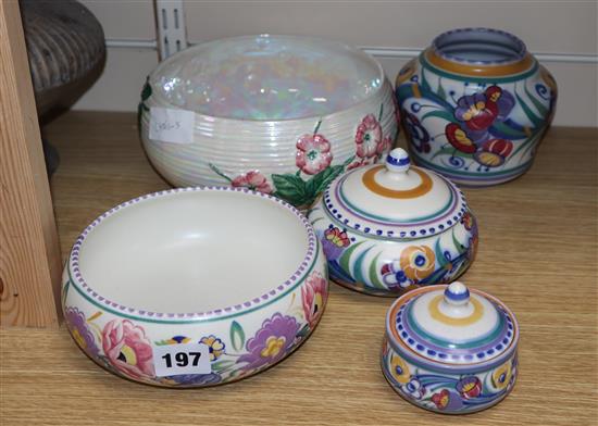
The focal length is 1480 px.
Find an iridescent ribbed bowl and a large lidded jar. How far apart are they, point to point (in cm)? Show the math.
Iridescent ribbed bowl: pixel (272, 113), depth ≈ 139.9 cm
Large lidded jar: pixel (395, 228), depth ≈ 118.4 cm
Offset across the image ≈ 14.8 cm
Depth offset = 139.9 - 118.4 = 21.5 cm
Distance = √(offset across the image² + depth offset²) = √(14.8² + 21.5²) = 26.1 cm
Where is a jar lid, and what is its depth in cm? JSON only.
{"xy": [395, 199], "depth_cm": 119.5}
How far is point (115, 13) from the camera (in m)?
1.471
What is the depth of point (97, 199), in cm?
137.9
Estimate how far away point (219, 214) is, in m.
1.261
